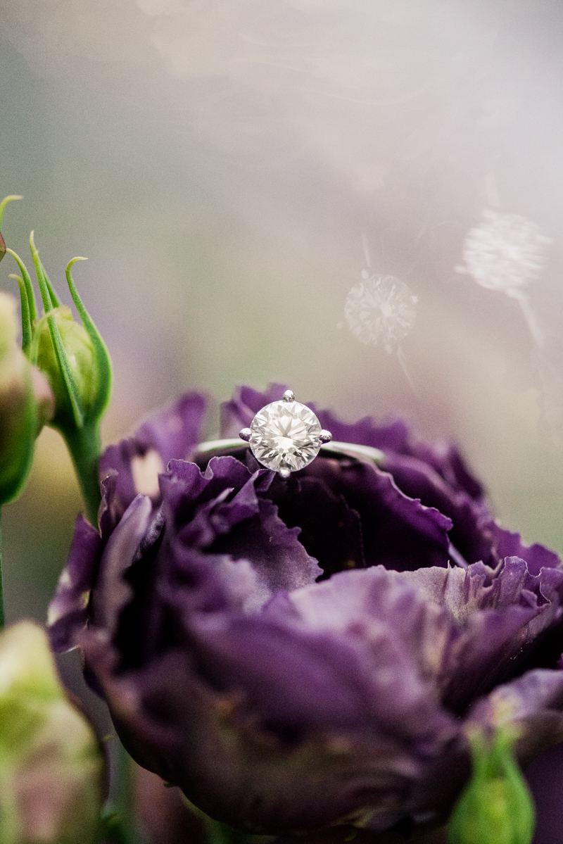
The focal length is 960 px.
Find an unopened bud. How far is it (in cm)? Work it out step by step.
Location: (74, 364)
Edge pixels: (58, 307), (75, 425)
Apparent size = √((75 - 58)² + (425 - 307)²) = 119 px
Actual size ≈ 1.2 cm
Distance = focal length · actual size / apparent size = 960 · 1.2 / 119 = 9.7 cm
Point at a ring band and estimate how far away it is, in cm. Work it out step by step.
Location: (326, 446)
Edge pixels: (199, 445), (383, 453)
Apparent size = √((383 - 199)² + (453 - 445)²) = 184 px
Actual size ≈ 2.0 cm
Distance = focal length · actual size / apparent size = 960 · 2.0 / 184 = 10.4 cm
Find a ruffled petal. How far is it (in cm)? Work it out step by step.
Location: (279, 721)
Edge pixels: (104, 686), (440, 750)
Apparent size = √((440 - 104)² + (750 - 686)²) = 342 px
Actual size ≈ 2.7 cm
Distance = focal length · actual size / apparent size = 960 · 2.7 / 342 = 7.6 cm
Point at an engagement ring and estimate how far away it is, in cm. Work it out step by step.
Location: (288, 439)
Edge pixels: (199, 444), (381, 452)
Apparent size = √((381 - 199)² + (452 - 444)²) = 182 px
Actual size ≈ 1.8 cm
Distance = focal length · actual size / apparent size = 960 · 1.8 / 182 = 9.5 cm
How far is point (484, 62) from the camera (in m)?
0.128
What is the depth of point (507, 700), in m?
0.081
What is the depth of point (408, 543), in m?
0.098
